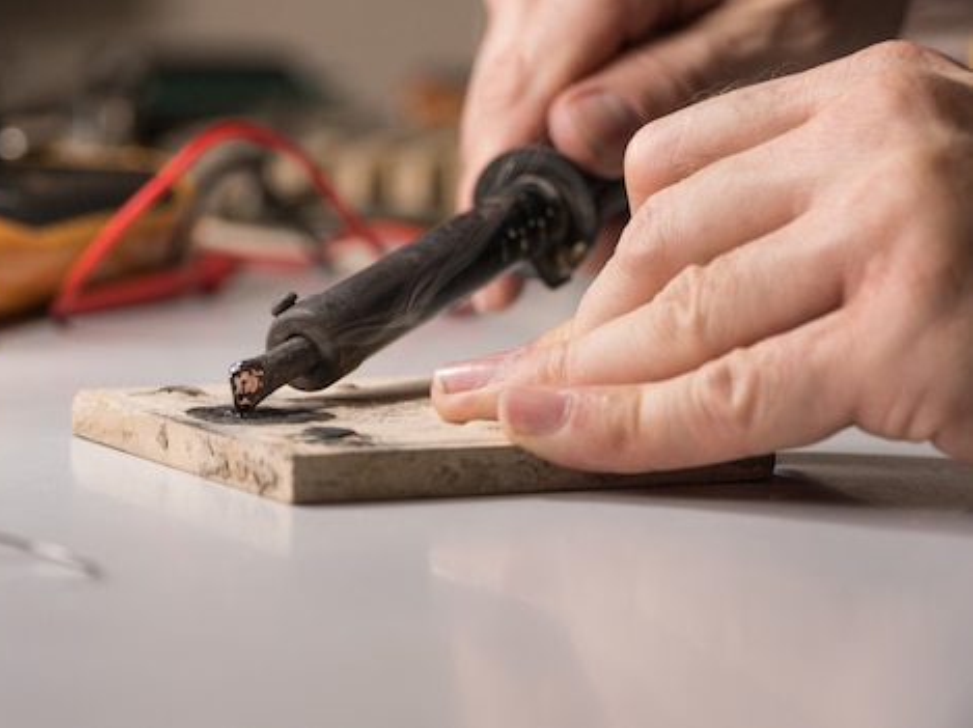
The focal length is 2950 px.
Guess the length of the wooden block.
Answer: 13.5 cm.
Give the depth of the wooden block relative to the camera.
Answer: 56.8 cm.
